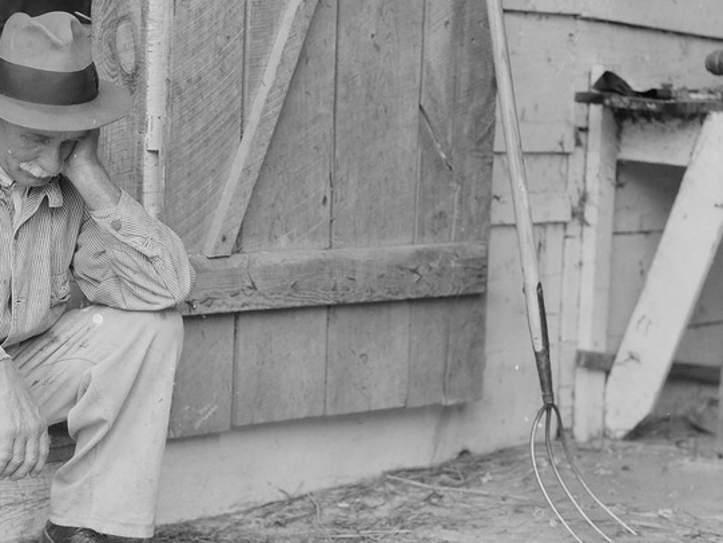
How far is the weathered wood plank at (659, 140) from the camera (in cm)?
473.0
